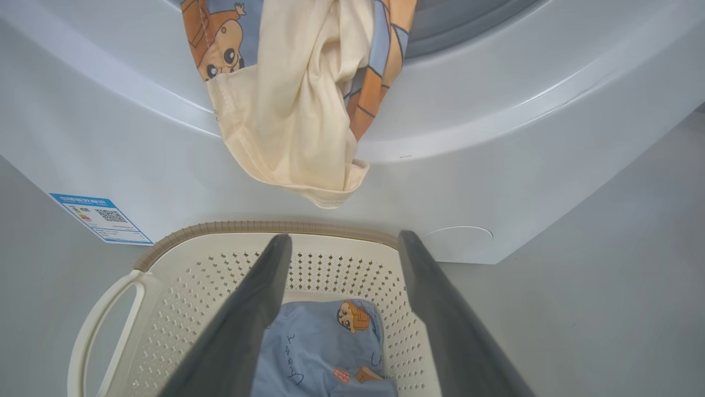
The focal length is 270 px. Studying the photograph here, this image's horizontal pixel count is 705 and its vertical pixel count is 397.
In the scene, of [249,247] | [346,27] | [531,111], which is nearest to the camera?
[346,27]

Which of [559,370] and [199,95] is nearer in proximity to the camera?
[199,95]

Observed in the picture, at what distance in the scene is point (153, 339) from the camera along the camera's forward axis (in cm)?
25.9

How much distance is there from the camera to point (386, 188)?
0.264 meters

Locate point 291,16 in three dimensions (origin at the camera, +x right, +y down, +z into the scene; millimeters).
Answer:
(-32, -94, 145)

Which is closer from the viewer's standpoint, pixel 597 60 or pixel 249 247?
pixel 597 60

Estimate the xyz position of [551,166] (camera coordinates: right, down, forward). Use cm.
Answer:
(18.0, -2.2, 23.7)

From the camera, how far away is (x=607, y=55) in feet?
0.550

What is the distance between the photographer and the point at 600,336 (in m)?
0.390

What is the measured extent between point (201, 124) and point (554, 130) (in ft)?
0.903

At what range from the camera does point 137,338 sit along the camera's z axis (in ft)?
0.786

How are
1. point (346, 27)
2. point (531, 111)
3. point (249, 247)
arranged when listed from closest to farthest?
point (346, 27)
point (531, 111)
point (249, 247)

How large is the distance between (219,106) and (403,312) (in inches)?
10.73

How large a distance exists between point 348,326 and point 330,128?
292 millimetres

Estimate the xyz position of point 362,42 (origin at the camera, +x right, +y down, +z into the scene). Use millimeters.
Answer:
(7, -82, 149)

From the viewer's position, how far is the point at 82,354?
18.8 centimetres

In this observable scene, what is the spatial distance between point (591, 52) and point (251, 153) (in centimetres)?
23.2

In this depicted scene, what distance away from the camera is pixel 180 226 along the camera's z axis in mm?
328

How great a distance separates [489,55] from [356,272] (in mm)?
265

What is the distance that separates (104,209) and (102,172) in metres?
0.080

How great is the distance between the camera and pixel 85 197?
28.1cm

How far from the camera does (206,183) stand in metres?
0.261
